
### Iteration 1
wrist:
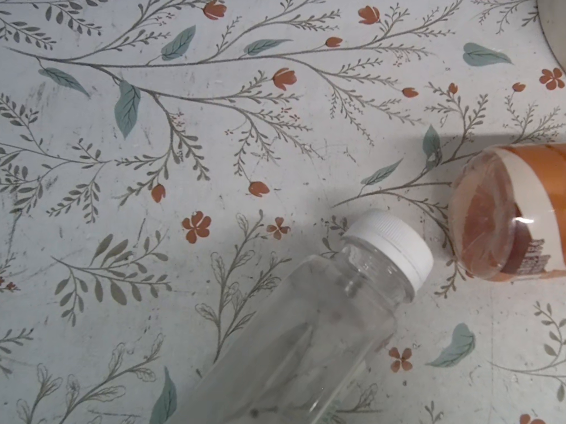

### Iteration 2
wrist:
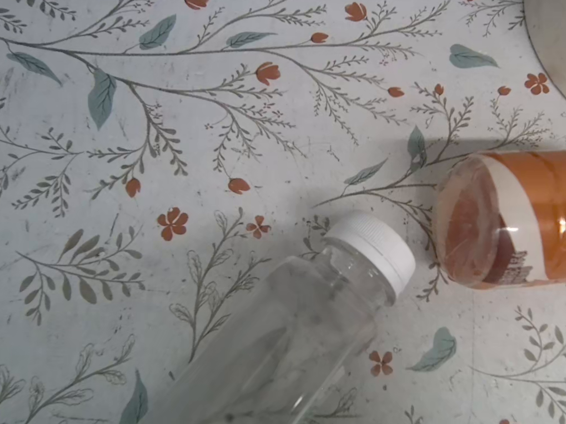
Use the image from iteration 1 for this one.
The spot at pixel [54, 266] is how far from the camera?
I'd estimate 22.4 cm.
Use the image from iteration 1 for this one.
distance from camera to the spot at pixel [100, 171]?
About 24.4 cm from the camera.
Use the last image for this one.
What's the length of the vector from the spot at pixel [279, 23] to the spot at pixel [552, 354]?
Somewhere around 24.6 cm.
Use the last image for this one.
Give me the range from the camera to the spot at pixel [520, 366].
I'd estimate 16.1 cm.
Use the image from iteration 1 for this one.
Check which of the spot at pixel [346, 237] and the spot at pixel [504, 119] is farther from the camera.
I'd go with the spot at pixel [504, 119].
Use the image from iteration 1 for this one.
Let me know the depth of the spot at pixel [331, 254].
About 20.1 cm from the camera.
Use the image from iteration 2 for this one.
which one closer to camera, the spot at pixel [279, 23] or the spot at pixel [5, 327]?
Pretty sure it's the spot at pixel [5, 327].
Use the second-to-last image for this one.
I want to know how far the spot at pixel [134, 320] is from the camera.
20.4 cm or so.
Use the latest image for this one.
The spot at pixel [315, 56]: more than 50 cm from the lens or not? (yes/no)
No.
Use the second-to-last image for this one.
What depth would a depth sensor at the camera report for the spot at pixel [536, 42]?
About 23.4 cm from the camera.
